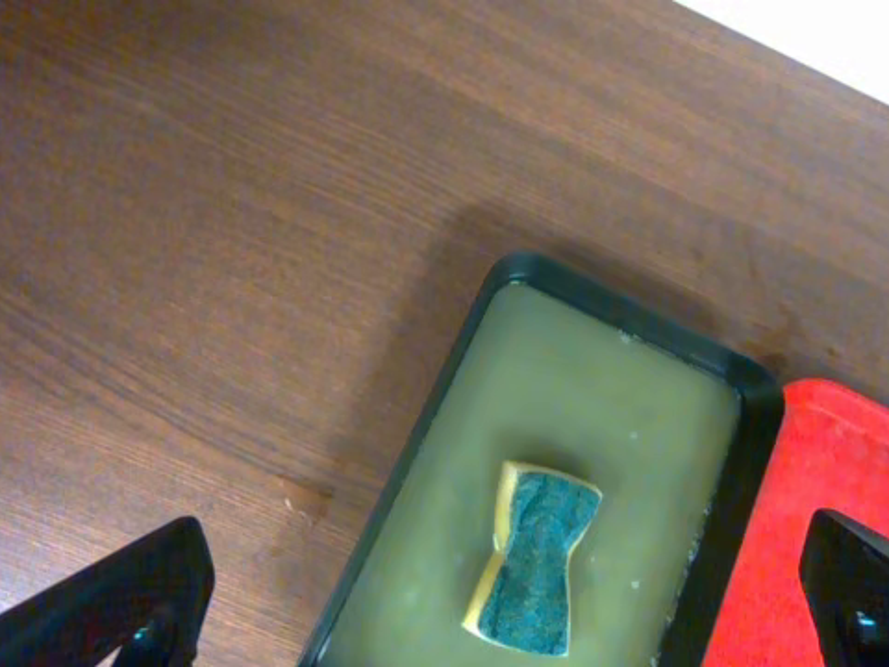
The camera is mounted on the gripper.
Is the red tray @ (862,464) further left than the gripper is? no
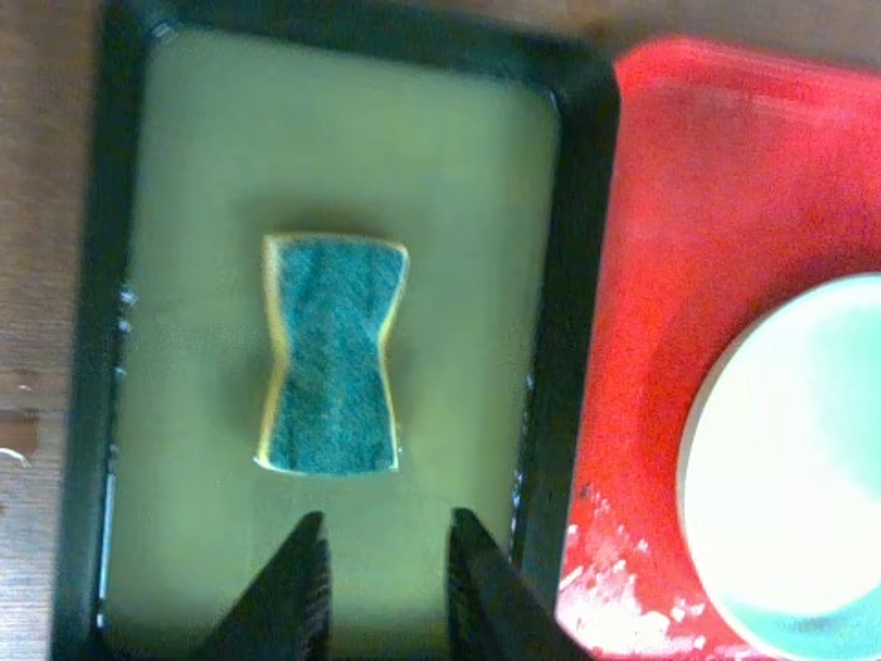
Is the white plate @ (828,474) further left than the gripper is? no
